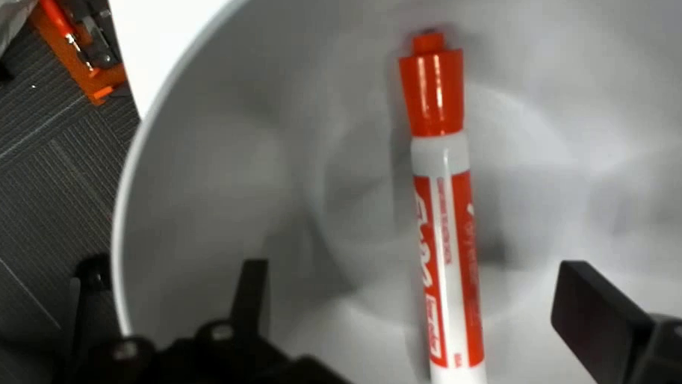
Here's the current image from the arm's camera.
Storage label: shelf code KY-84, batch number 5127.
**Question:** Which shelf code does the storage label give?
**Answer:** KY-84

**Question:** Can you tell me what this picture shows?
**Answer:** A robot gripper's view looking down into a white, round container with a red and white marker inside it.

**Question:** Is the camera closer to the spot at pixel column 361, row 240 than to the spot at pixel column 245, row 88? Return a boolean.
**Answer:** false

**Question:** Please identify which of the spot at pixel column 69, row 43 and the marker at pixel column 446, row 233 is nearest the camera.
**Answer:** The marker at pixel column 446, row 233 is closest.

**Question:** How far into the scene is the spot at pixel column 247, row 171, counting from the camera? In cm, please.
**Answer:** About 15.3 centimetres.

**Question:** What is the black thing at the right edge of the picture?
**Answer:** A gripper finger

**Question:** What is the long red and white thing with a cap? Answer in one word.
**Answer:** Marker

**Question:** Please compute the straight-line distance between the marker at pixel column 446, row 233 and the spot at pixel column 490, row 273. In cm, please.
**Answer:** I get 4.3 centimetres.

